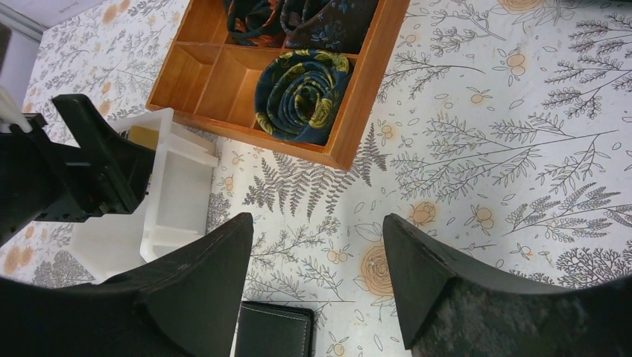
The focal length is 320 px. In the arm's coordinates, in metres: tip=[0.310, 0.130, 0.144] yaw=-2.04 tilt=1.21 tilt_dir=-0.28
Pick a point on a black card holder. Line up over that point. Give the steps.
Black card holder: at (275, 326)
Going straight down, the gripper lands at: (391, 246)
Error right in the picture: about -0.099 m
Error up in the picture: about -0.066 m
Picture right, in the arm's axes = (cos(yaw), sin(yaw)) = (cos(-2.04), sin(-2.04)) = (-0.452, -0.892)
Picture up, in the arm's axes = (-sin(yaw), cos(yaw)) = (0.892, -0.452)
Move = error right * picture right + error up * picture up = -0.099 * (-0.452, -0.892) + (-0.066) * (0.892, -0.452) = (-0.014, 0.118) m
New position = tip + move = (0.310, 0.130) + (-0.014, 0.118) = (0.296, 0.248) m
Distance to move = sqrt((-0.014)^2 + 0.118^2) = 0.119 m
Lined up before the move (within 0.02 m)? 0.119 >= 0.02, so no
